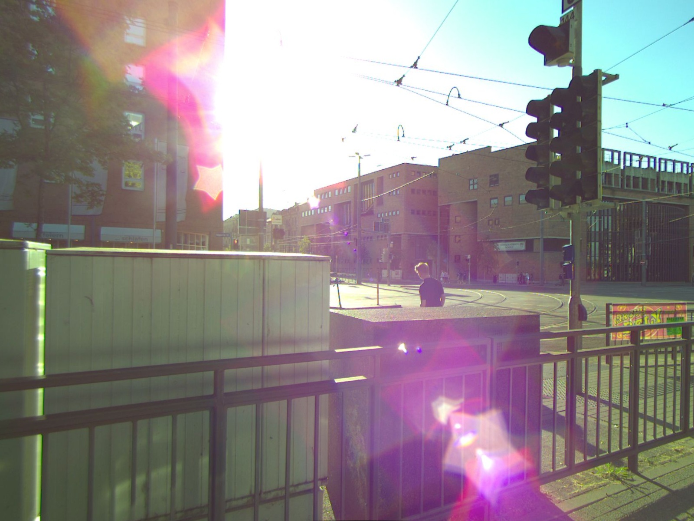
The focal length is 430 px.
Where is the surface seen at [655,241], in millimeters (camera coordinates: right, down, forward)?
(47923, -2775, 64427)

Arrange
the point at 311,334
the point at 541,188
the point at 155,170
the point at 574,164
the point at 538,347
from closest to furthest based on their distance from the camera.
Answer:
1. the point at 574,164
2. the point at 541,188
3. the point at 538,347
4. the point at 311,334
5. the point at 155,170

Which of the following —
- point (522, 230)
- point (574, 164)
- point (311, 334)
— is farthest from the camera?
point (522, 230)

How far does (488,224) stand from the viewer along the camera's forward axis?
6831 centimetres

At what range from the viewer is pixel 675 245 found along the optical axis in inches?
2661

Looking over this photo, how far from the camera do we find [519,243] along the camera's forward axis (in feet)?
210

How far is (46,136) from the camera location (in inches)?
517

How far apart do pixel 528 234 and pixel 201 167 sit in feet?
166

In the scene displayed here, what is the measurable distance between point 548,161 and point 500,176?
6641cm

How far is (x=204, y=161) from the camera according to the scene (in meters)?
27.6

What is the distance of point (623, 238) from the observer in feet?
208

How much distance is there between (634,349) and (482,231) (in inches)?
2545

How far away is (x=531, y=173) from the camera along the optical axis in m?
5.19

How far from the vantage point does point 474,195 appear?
7036 centimetres

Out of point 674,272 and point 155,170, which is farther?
point 674,272

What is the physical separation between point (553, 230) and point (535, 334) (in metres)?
57.5

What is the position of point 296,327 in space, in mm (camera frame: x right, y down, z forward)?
(-1307, 1682, 11251)

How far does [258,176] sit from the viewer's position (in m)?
32.8

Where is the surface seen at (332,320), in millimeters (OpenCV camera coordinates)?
(-425, 1714, 12683)

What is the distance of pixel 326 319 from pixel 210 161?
18.7m

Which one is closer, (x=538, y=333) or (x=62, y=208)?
(x=538, y=333)

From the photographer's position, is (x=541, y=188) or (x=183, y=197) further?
(x=183, y=197)

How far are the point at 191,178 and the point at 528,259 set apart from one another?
51.2 meters
